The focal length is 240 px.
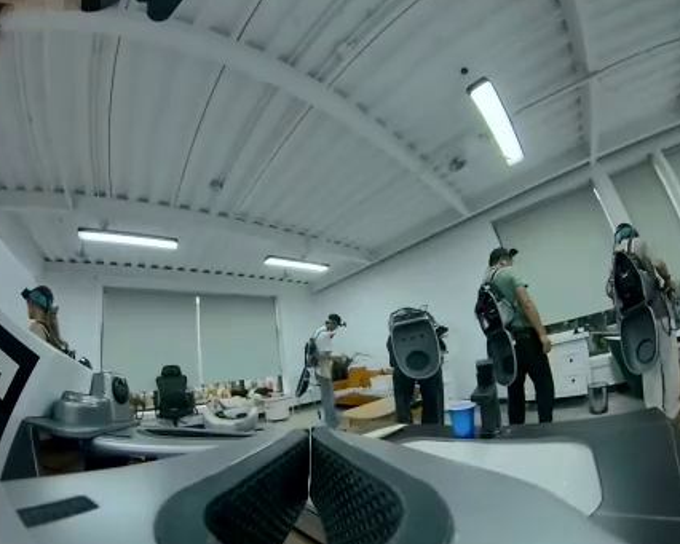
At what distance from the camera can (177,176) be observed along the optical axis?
6.722 feet

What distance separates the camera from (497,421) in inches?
17.68

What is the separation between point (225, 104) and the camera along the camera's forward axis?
157.1 centimetres

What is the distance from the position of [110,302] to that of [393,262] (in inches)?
201.81

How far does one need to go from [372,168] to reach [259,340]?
3.90m

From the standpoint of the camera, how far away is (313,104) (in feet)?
5.33

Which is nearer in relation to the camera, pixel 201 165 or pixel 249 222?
pixel 201 165

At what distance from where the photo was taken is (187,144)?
1.77m

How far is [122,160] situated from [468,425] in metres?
2.90

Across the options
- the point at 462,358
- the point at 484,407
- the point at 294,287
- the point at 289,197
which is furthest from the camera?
the point at 294,287

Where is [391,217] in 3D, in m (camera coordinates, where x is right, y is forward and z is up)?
(0.780, 3.640, 0.821)

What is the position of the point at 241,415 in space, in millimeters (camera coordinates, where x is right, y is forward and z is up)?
(-1526, 3144, -2243)

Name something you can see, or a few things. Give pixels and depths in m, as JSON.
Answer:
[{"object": "cup", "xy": [463, 420], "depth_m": 0.479}]

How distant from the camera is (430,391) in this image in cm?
160.1

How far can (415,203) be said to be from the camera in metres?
3.37

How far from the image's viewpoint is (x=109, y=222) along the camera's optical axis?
2209 millimetres

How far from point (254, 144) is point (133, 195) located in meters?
1.45

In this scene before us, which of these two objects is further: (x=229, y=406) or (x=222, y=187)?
(x=229, y=406)
